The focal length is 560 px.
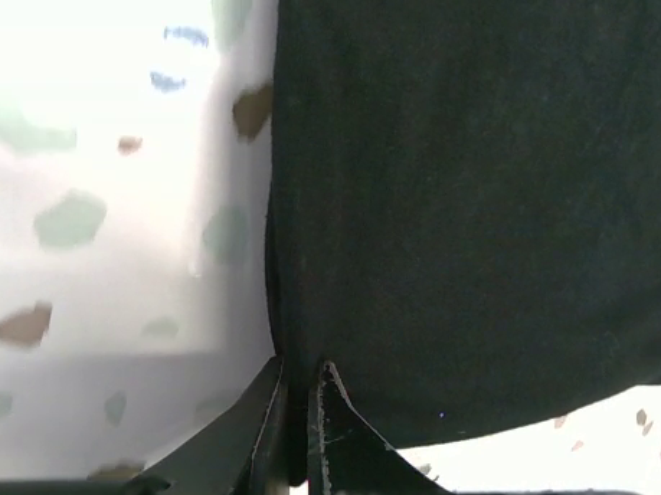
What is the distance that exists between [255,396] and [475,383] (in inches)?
3.83

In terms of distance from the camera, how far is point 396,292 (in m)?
0.159

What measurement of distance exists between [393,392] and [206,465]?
9.4 cm

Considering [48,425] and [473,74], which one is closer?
[48,425]

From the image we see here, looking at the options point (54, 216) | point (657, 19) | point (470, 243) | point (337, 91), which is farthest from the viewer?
point (657, 19)

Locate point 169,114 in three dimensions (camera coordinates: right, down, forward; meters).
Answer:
(-0.034, -0.028, 0.121)

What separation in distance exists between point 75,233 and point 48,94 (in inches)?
1.09

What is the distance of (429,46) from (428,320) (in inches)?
2.99

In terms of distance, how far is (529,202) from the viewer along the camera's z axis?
0.179 m

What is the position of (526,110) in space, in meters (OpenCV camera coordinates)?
(0.059, -0.041, 0.170)

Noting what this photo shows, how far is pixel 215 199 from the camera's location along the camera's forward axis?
0.131m

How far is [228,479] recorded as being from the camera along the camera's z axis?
72 mm

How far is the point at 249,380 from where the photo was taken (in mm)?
147

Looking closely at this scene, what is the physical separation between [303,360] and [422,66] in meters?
0.081

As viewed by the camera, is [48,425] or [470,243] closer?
[48,425]

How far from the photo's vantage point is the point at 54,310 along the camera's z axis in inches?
4.62

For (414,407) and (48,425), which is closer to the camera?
(48,425)

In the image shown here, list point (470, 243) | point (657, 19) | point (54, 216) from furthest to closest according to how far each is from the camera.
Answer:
point (657, 19) > point (470, 243) > point (54, 216)

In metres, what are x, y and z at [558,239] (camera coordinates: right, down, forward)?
(0.077, -0.003, 0.190)

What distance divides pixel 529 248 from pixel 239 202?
0.100m

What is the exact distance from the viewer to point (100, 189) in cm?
11.7

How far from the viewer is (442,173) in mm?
158

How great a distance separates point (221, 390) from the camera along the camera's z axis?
0.143 meters
